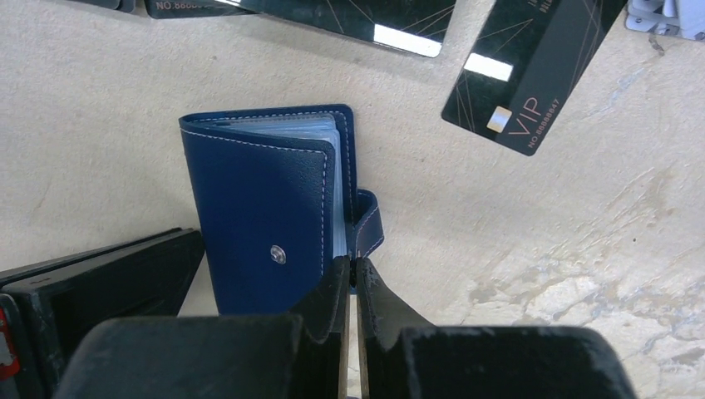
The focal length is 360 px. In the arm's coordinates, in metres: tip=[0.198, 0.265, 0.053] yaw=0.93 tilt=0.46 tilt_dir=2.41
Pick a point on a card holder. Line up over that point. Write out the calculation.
Card holder: at (289, 216)
Spot straight below the gripper: (352, 243)
Offset right in the image ≈ -0.027 m
Offset up in the image ≈ 0.015 m
Image right, in the arm's axes = (cos(yaw), sin(yaw)) = (cos(0.93), sin(0.93)) = (0.598, 0.802)
Image up, in the arm's axes = (-sin(yaw), cos(yaw)) = (-0.802, 0.598)
Move = offset right * image right + offset up * image up = -0.027 * (0.598, 0.802) + 0.015 * (-0.802, 0.598) = (-0.028, -0.013) m
Target = tip + move = (0.198, 0.265) + (-0.028, -0.013) = (0.170, 0.252) m
Length of the move = sqrt((-0.028)^2 + (-0.013)^2) = 0.031 m
Lined up before the move (within 0.02 m)? 0.031 >= 0.02, so no
